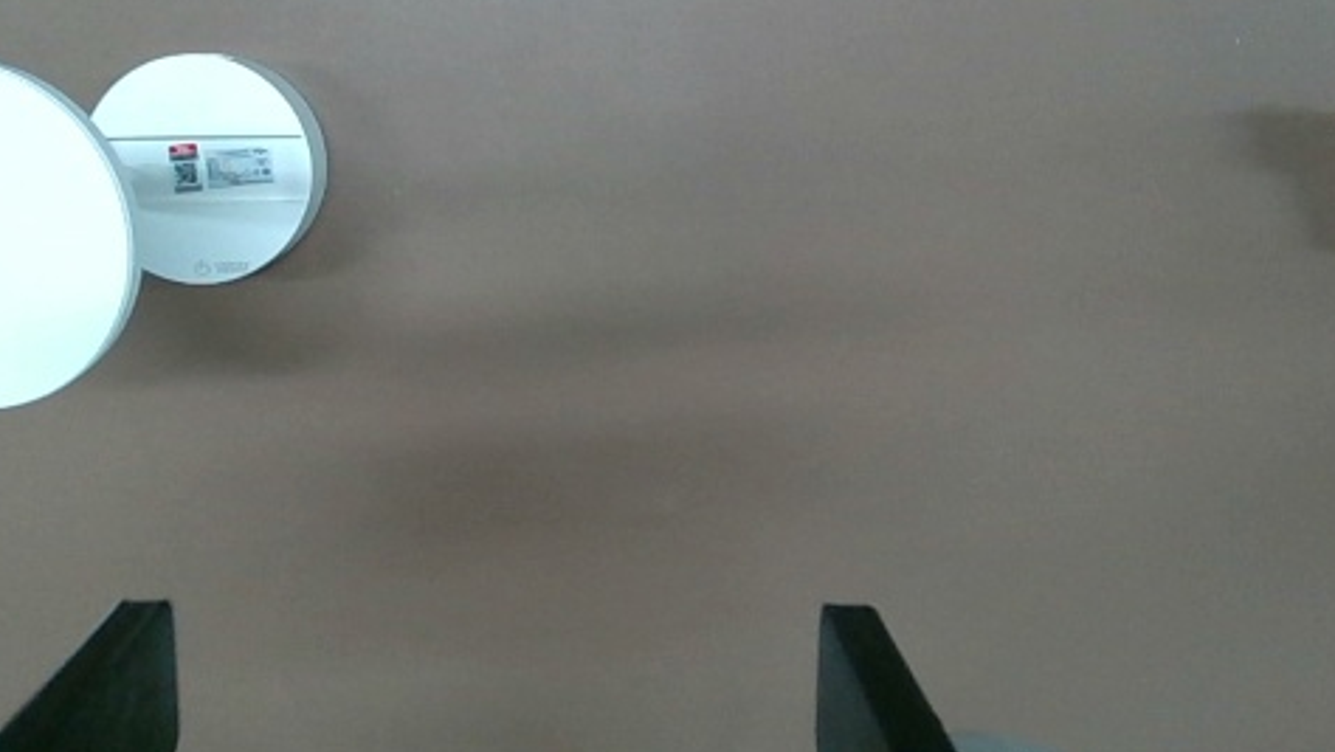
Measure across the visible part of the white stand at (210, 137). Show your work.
Real size ≈ 11.4 cm
Opposite edges: (184, 54), (253, 271)
Size in pixels = √((253 - 184)² + (271 - 54)²) = 228 px
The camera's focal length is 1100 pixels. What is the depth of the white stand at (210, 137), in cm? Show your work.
Depth = focal length × real size / size in pixels = 1100 × 11.4 / 228 = 55.0 cm
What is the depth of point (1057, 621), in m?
0.62
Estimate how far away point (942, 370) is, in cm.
60.3
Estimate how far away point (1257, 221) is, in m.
0.59
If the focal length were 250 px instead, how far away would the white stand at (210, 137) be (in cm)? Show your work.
Depth = focal length × real size / size in pixels = 250 × 11.4 / 228 = 12.5 cm
